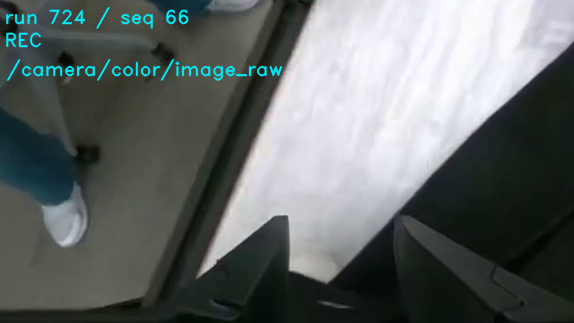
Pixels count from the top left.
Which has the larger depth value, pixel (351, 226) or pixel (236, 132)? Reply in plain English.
Pixel (236, 132) is deeper.
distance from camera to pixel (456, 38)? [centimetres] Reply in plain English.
Maybe 14.8 cm.
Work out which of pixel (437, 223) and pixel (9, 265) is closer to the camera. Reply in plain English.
Should be pixel (437, 223).
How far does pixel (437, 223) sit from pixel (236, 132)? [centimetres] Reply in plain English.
My estimate is 9.2 cm.
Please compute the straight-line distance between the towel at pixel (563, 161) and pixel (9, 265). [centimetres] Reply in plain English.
~114.9 cm
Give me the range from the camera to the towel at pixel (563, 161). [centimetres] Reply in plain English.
Close to 12.8 cm.
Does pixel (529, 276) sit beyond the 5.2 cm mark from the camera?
yes
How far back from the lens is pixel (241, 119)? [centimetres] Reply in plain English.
It's 17.1 cm away.
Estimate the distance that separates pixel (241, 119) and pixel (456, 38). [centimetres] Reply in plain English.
Roughly 9.7 cm.
